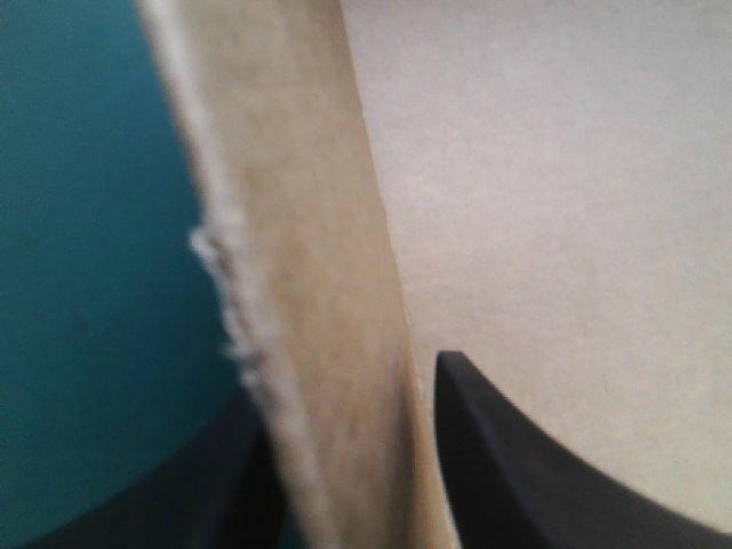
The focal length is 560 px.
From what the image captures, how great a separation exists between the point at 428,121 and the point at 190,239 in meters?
0.069

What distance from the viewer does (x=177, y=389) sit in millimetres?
155

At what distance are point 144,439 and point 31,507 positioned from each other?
0.038 metres

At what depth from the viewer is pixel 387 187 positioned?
15.0 centimetres

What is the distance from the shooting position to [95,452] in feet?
0.517

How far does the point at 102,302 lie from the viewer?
0.494ft

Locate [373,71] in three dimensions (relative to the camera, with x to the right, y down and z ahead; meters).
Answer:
(0.003, -0.045, 0.145)

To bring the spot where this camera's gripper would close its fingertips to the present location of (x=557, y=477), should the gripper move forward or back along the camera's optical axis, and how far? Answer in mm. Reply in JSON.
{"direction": "back", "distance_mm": 47}

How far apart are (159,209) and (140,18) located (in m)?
0.047

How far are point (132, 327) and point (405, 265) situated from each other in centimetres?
7.5

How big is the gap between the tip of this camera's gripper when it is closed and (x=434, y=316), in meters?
0.042

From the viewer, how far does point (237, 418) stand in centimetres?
8.9

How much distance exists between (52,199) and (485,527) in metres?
0.127

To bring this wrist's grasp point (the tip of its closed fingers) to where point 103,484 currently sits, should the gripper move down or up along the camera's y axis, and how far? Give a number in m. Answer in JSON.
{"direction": "down", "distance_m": 0.035}

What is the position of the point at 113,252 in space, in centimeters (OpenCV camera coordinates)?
(-6.4, 0.2, 14.8)

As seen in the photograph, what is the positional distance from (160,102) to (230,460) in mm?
97

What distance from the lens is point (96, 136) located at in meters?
0.143

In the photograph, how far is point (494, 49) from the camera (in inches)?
5.70

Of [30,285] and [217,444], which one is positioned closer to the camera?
[217,444]

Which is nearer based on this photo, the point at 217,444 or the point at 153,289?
the point at 217,444

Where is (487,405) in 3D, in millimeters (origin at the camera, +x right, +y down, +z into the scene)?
(21, 26, 93)

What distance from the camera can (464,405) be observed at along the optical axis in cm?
9.3

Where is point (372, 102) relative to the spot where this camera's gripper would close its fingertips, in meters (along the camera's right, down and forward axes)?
(0.001, -0.069, 0.026)

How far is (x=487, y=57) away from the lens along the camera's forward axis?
0.476 ft
